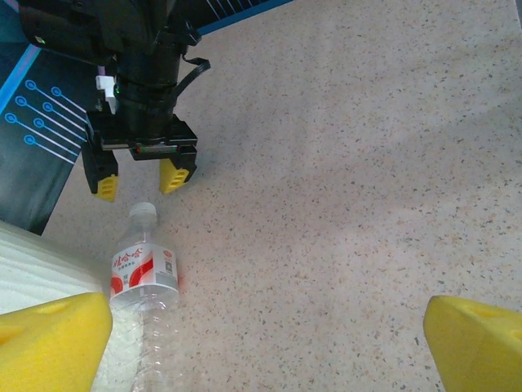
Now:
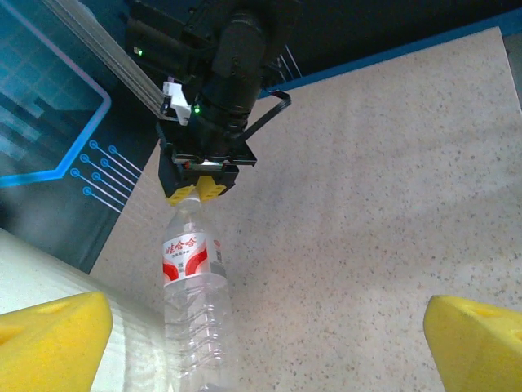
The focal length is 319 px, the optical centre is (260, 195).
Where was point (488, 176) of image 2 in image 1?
[478, 96]
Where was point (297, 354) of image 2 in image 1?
[266, 302]
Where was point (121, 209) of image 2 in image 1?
[74, 160]
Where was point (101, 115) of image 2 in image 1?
[36, 50]
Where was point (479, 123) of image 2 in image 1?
[469, 37]
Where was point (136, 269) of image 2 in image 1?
[93, 224]
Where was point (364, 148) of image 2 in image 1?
[340, 74]
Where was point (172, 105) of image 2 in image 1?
moved
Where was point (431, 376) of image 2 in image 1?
[409, 315]
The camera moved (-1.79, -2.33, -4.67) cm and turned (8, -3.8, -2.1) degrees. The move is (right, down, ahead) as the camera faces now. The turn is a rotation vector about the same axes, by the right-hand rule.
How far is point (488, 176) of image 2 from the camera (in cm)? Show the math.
Same point in image 1: (478, 96)
Lens distortion: small
Corrected for the turn = (478, 96) rotated by (-8, 3.8, 2.1) degrees = (506, 148)
Parallax in y = 148 − 176 = -28 px
Pixels from centre = 148 − 195 = -47 px
Depth = (focal length × move down − pixels from centre × move ahead) ÷ parallax = (319 × (-2.33) − (-47) × (-4.67)) ÷ (-28) = (-743.27 − 219.49) ÷ (-28) = -962.76 ÷ (-28) = 34.4 cm
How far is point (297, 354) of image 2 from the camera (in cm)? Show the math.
Same point in image 1: (266, 302)
Lens distortion: small
Corrected for the turn = (266, 302) rotated by (-8, 3.8, 2.1) degrees = (283, 355)
Parallax in x = 283 − 297 = -14 px
Pixels from centre = 283 − 260 = 23 px
Depth = (focal length × move right − pixels from centre × move ahead) ÷ parallax = (319 × (-1.79) − 23 × (-4.67)) ÷ (-14) = (-571.01 − (-107.41)) ÷ (-14) = -463.6 ÷ (-14) = 33.1 cm
